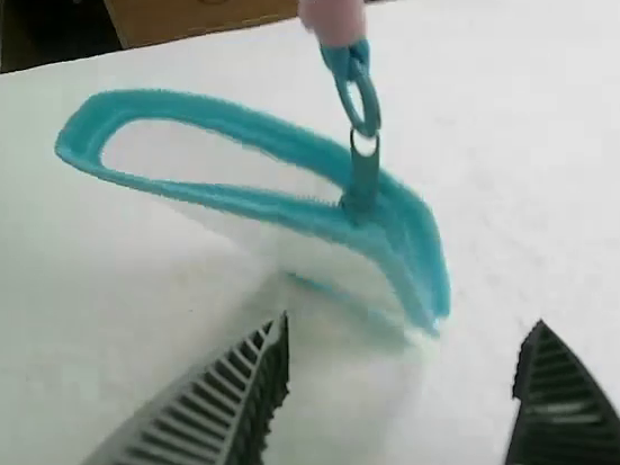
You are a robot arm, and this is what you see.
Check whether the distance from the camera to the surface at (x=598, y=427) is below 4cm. No.
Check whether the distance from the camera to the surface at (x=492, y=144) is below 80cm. Yes.
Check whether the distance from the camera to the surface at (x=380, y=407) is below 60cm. Yes.
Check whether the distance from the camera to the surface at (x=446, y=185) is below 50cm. Yes.
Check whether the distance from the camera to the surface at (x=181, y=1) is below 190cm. Yes.
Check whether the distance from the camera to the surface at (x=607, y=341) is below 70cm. Yes.
